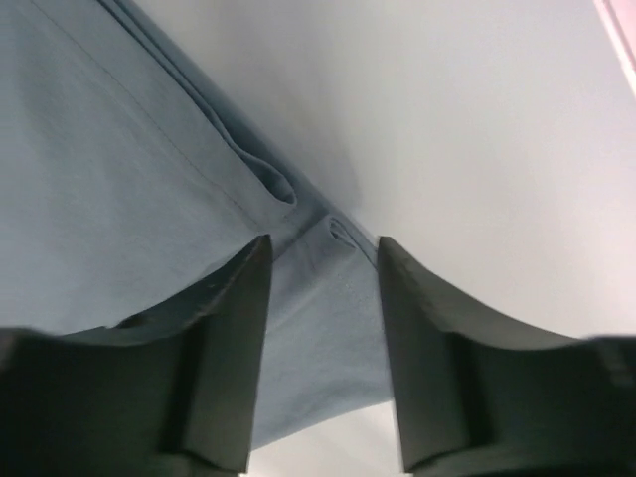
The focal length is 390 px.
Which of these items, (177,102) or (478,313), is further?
(177,102)

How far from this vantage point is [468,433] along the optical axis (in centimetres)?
5.8

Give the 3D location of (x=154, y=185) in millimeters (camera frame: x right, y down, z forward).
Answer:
(-67, -22, 153)

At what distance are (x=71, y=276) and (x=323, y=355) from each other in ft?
0.41

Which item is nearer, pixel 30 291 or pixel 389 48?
pixel 389 48

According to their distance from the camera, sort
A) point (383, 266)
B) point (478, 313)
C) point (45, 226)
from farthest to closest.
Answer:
point (45, 226)
point (383, 266)
point (478, 313)

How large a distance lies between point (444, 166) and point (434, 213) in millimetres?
20

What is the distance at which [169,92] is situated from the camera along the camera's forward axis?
140 mm

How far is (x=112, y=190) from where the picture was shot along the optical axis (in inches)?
6.05

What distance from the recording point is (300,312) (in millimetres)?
178

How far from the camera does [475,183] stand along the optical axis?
0.16 m

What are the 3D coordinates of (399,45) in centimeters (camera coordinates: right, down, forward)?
(2.8, -7.0, 13.7)

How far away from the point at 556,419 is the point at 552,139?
141 millimetres

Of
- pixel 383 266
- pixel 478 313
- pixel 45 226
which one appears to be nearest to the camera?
pixel 478 313

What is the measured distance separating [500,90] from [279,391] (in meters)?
0.18

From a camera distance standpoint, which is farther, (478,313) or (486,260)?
(486,260)

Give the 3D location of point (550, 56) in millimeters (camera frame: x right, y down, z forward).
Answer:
(80, -65, 136)

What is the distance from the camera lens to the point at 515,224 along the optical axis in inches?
6.55

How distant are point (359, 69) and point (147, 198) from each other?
0.10 metres

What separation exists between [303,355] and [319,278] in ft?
0.18

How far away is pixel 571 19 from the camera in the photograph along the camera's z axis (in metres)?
0.13

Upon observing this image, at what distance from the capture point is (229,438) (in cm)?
9.0

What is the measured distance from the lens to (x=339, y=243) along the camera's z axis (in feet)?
0.53
